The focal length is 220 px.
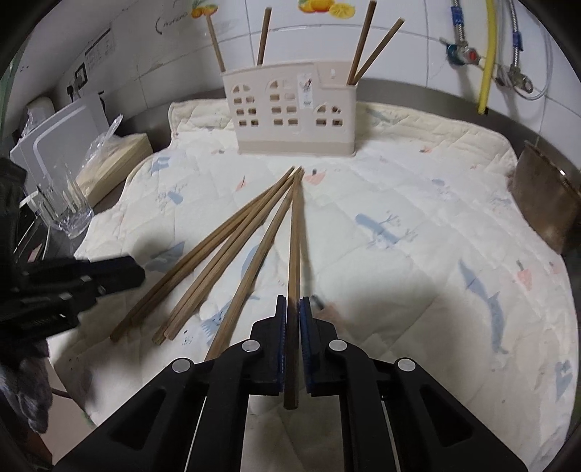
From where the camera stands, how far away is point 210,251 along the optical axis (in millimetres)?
195

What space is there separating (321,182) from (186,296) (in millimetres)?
190

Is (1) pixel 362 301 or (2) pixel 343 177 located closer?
(1) pixel 362 301

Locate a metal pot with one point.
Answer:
(548, 207)

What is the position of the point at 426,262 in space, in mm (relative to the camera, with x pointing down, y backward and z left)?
(13, -162, -114)

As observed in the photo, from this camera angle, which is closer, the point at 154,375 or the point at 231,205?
the point at 154,375

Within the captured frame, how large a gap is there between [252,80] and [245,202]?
178mm

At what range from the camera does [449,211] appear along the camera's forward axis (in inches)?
7.95

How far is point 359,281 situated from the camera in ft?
0.520

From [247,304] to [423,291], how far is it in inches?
5.14

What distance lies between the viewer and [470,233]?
0.177 meters

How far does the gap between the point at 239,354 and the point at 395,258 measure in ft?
0.477

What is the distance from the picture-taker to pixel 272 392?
0.209 ft

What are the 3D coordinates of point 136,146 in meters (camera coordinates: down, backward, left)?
(-0.241, -0.403, 0.367)

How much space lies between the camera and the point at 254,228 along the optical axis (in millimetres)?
208

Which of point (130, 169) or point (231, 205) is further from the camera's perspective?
point (130, 169)

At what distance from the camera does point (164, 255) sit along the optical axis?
20.0cm

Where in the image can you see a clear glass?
[65,214]

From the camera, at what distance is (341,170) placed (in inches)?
10.72
